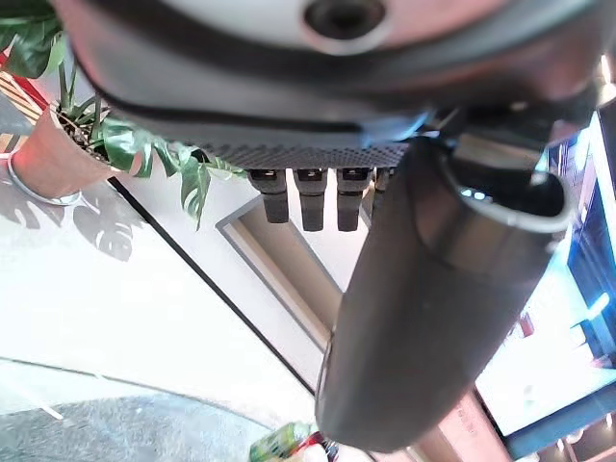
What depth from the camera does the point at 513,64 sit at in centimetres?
4.4

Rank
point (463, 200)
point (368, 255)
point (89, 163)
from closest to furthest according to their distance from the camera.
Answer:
point (463, 200)
point (368, 255)
point (89, 163)

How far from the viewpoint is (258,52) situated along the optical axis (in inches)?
1.81

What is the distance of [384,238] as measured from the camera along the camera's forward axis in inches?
2.51

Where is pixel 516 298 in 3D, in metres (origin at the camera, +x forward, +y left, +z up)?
(0.055, -0.037, -0.010)

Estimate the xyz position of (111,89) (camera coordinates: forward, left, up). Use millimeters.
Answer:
(53, 38, 28)

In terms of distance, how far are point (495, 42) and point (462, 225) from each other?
0.027 m

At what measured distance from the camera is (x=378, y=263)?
0.065 metres

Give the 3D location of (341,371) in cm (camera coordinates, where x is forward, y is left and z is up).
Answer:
(8.0, -0.5, -3.5)

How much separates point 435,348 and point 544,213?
0.034 metres

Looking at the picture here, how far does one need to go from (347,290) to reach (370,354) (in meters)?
0.019

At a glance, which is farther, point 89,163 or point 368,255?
point 89,163

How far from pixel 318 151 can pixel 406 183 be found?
2.3 centimetres

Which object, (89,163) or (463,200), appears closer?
(463,200)

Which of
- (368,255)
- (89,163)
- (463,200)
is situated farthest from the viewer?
(89,163)

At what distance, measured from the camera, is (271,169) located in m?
0.102

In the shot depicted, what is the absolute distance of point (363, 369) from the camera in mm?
73

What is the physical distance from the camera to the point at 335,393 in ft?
0.275

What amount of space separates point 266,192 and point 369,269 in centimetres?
9.4

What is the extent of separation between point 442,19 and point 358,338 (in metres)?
0.063

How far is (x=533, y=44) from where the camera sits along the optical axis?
0.137 feet

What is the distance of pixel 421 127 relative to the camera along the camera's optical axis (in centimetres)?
5.5
